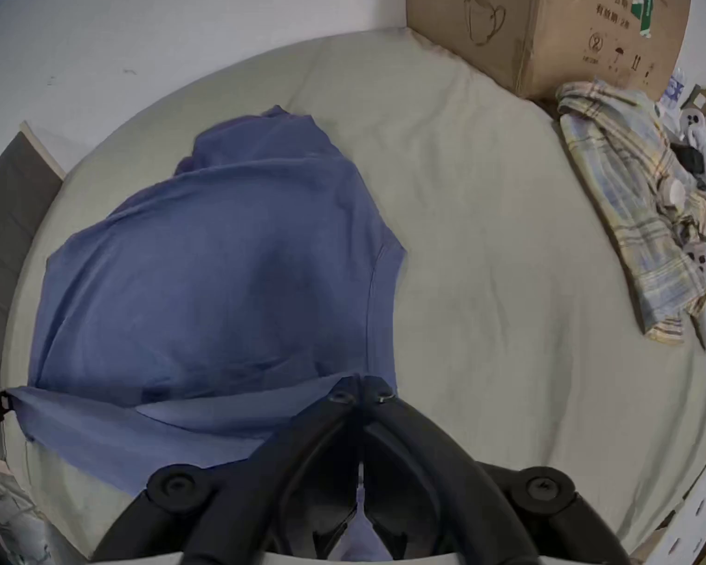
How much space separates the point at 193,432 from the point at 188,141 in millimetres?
434

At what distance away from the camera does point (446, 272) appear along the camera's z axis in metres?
0.191

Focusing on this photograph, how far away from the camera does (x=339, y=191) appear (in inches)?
8.69

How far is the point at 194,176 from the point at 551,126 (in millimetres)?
473

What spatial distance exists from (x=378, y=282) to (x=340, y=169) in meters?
0.118

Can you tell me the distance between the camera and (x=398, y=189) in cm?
23.2

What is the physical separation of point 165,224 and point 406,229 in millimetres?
257

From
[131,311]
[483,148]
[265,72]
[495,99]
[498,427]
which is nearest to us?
[498,427]

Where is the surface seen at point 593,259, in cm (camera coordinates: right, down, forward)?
(21.9, -1.8, 17.3)

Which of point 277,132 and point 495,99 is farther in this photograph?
point 495,99

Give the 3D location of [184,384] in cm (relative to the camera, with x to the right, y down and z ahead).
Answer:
(-13.1, 8.0, 17.0)

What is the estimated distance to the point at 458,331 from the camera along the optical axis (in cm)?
17.1

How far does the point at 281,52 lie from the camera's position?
0.534 m

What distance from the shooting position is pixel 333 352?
16.9cm

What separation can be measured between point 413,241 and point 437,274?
34 mm

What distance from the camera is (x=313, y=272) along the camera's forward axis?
0.636 feet

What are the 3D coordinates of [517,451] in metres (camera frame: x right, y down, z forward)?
(0.106, 0.113, 0.128)

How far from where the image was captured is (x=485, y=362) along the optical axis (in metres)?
0.158

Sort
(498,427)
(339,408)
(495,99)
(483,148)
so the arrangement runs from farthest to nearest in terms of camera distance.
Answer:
(495,99) → (483,148) → (498,427) → (339,408)

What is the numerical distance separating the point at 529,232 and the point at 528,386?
0.129m

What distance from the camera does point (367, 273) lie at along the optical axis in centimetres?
18.9

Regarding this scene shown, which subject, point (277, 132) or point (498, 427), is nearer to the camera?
point (498, 427)

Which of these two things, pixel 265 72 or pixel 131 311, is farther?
pixel 265 72
